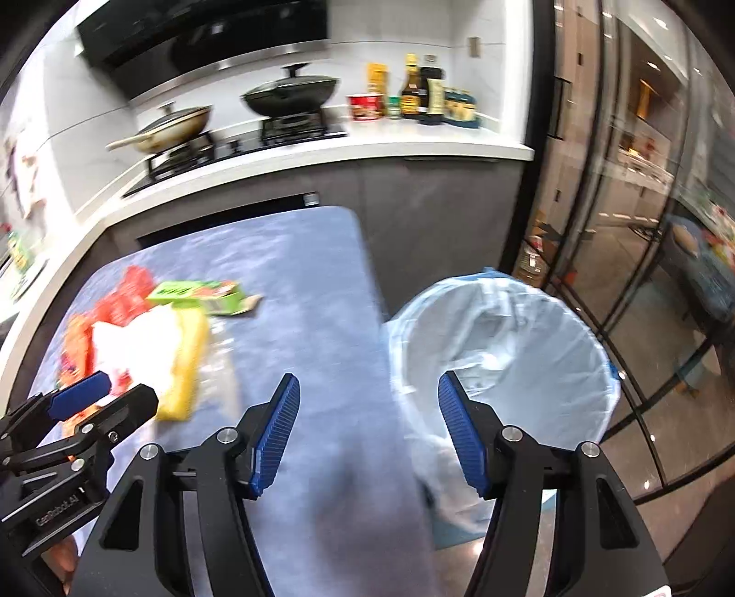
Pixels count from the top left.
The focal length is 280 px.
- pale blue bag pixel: <506, 354>
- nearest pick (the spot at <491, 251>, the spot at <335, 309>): spot at <335, 309>
